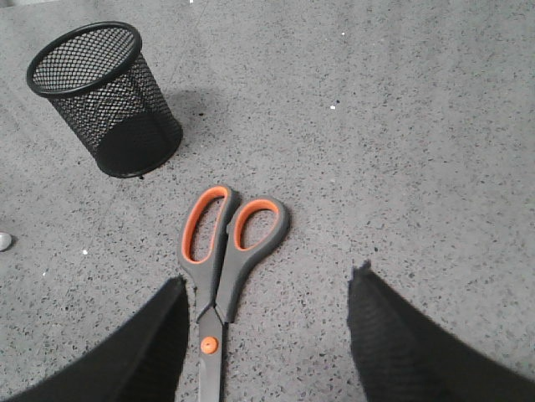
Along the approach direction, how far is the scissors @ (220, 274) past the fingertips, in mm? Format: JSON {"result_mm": 140}
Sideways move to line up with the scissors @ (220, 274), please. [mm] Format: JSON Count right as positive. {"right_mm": -32}
